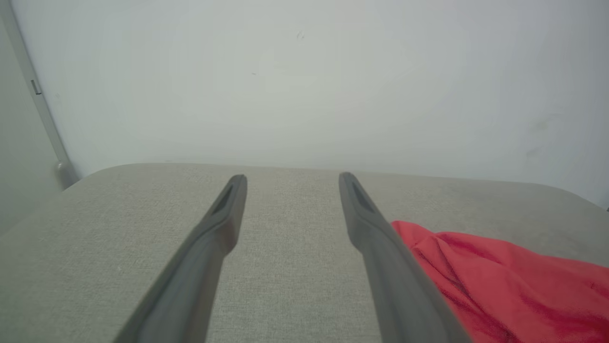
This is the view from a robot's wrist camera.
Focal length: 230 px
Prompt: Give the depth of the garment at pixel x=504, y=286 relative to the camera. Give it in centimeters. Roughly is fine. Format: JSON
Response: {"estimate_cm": 22}

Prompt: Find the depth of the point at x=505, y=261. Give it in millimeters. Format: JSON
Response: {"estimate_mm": 247}

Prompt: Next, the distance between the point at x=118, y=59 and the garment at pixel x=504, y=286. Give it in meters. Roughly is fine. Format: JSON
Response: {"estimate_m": 0.81}

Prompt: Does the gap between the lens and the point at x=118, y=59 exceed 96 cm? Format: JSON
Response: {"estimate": false}

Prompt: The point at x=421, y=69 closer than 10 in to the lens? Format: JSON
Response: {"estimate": false}

